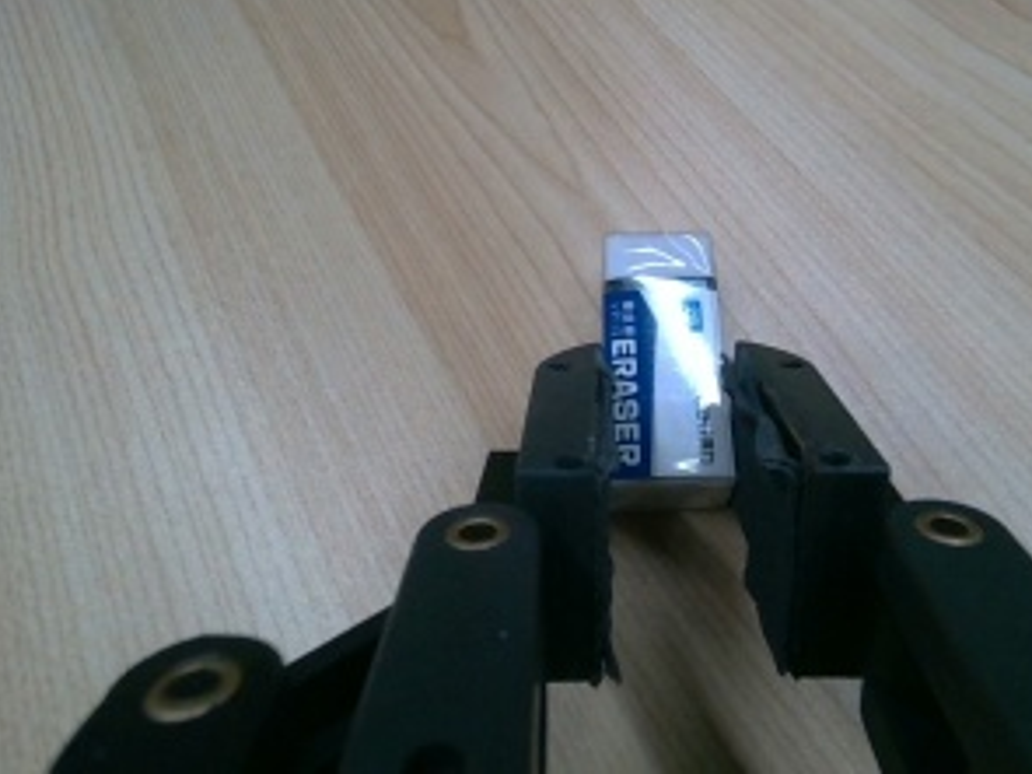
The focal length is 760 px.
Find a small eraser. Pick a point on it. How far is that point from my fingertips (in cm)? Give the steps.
Where the fingertips would meet: pixel (667, 397), depth ≈ 11.2 cm
Small eraser: pixel (662, 383), depth ≈ 8.9 cm
Forward = object depth - fingertip depth = 8.9 - 11.2 = -2.3 cm
Right of the fingertips ≈ -0.2 cm
Down from the fingertips ≈ -0.3 cm
Distance = sqrt(forward^2 + right^2 + down^2) = sqrt((-2.3)^2 + (-0.2)^2 + (-0.3)^2) = 2.3 cm
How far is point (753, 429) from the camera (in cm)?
8.0
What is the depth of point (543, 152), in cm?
14.9
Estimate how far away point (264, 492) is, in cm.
11.3
